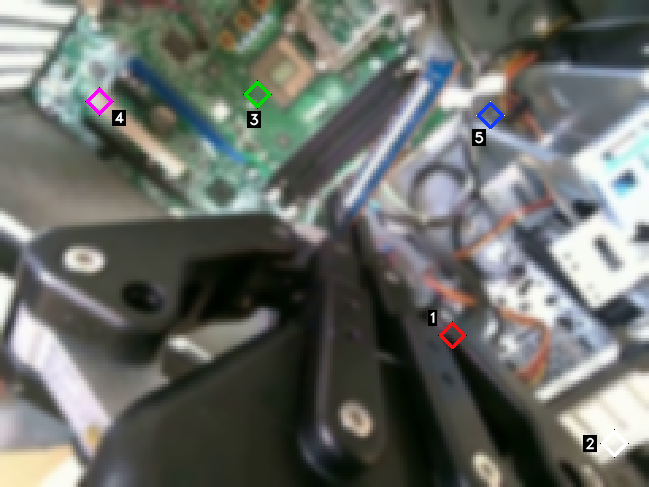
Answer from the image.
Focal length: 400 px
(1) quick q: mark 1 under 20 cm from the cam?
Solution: Yes.
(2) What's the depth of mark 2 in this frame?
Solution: Approximately 55.2 cm.
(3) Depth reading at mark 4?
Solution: Approximately 30.7 cm.
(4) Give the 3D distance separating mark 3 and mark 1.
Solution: Approximately 27.3 cm.
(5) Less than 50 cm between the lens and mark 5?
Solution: Yes.
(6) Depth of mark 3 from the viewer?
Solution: Approximately 32.1 cm.
